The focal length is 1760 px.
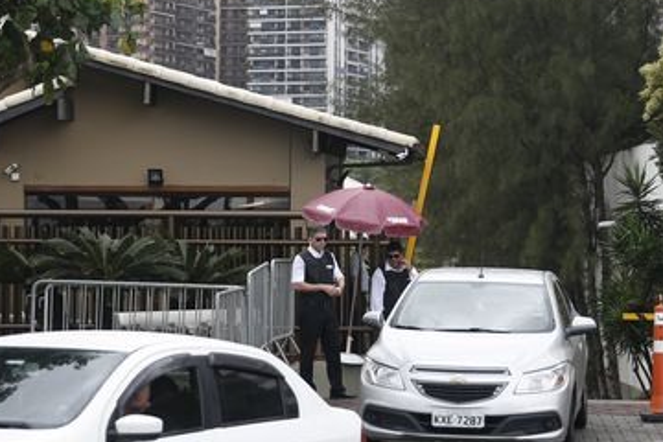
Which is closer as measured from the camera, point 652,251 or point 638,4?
point 652,251

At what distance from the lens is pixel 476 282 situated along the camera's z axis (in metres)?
16.3

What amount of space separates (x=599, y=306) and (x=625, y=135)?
841 centimetres

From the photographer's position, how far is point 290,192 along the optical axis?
25.1 meters

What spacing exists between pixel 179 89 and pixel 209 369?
15.3 meters

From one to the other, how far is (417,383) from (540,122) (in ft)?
78.7

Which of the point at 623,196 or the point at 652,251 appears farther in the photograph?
the point at 623,196

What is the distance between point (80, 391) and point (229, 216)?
14.9 meters

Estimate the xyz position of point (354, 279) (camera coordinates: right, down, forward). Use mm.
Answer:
(318, 796, 24174)

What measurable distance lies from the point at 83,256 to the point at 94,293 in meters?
1.37

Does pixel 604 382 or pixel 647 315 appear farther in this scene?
pixel 604 382

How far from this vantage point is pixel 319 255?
1825 cm

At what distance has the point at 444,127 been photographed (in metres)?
38.0

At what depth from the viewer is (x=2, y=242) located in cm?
2179

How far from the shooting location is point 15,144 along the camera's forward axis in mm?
25404

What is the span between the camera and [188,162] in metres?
25.3

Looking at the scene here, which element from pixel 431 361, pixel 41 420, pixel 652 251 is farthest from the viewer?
pixel 652 251

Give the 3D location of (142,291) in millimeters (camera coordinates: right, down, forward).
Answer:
(-2077, 779, 19435)

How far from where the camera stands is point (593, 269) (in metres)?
39.3

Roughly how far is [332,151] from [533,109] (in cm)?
1321

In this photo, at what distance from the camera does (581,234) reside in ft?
126

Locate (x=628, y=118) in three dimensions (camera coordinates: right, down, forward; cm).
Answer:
(663, -228, 3898)

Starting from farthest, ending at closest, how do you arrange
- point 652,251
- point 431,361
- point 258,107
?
point 652,251, point 258,107, point 431,361
